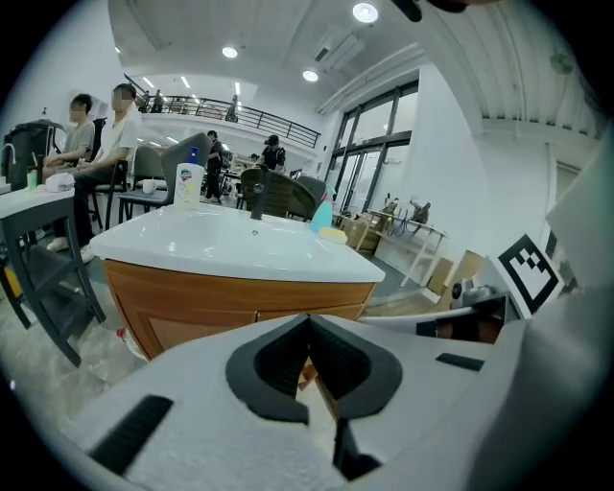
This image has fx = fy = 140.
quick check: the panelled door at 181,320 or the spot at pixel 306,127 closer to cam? The panelled door at 181,320.
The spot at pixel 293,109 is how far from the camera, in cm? Roughly 478.6 cm.
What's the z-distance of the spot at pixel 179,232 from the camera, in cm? Roughly 24.1 cm.
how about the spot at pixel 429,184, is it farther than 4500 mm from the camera Nope.
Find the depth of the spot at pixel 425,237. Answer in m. Roughly 1.734 m.
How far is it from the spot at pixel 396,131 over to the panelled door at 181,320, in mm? Roughly 4508 mm.
